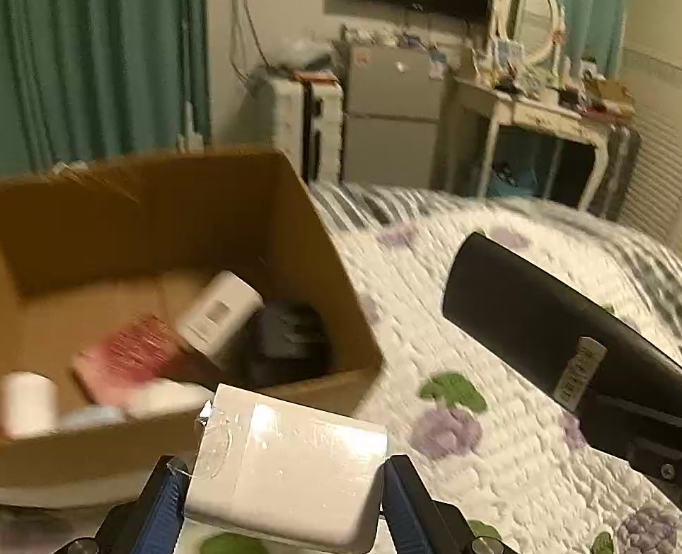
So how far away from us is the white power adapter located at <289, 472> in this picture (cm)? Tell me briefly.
Its depth is about 10.0cm.
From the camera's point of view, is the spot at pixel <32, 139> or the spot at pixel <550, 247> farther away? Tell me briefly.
The spot at pixel <32, 139> is the farther one.
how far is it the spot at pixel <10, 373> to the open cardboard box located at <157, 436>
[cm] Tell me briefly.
Close to 16.5cm.
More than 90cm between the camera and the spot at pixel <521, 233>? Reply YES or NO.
NO
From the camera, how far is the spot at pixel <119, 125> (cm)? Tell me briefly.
Maybe 181.0cm.
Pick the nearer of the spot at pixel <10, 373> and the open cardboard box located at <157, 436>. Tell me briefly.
That would be the open cardboard box located at <157, 436>.
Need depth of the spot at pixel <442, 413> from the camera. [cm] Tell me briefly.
Roughly 28.0cm.
